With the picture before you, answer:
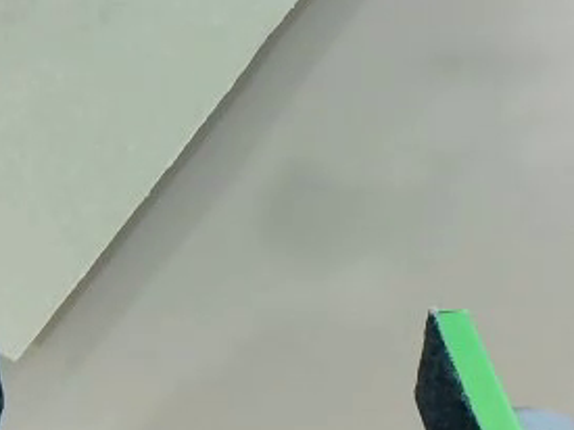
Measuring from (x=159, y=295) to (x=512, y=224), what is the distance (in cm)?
21.1

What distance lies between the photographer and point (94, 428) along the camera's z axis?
380 millimetres

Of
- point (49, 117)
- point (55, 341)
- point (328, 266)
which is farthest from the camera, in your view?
point (328, 266)

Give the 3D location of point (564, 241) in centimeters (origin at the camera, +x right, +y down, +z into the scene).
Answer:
(17.3, 1.9, 45.1)

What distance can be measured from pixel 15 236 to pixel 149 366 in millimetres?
104

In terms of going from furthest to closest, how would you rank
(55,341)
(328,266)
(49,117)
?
(328,266) → (55,341) → (49,117)

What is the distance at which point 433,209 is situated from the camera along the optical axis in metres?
0.43

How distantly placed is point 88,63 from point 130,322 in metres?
0.14

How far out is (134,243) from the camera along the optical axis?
38.6cm

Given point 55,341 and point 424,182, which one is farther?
point 424,182

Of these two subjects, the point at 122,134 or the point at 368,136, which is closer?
the point at 122,134

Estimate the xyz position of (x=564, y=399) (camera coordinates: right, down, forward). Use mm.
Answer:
(176, 120, 451)

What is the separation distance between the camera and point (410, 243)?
42.5cm

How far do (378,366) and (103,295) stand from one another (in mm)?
157

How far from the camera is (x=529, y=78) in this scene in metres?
0.45

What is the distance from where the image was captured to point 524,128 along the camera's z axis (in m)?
0.44

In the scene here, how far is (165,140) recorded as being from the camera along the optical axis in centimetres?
36.4

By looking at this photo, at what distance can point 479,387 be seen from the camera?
11.4 centimetres

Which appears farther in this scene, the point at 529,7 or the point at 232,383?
the point at 529,7

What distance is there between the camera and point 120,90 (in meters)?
0.34

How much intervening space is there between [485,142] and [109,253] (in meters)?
0.23

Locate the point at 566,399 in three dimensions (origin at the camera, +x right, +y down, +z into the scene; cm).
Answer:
(17.8, 12.0, 45.2)

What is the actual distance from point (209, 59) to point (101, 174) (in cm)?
7.7
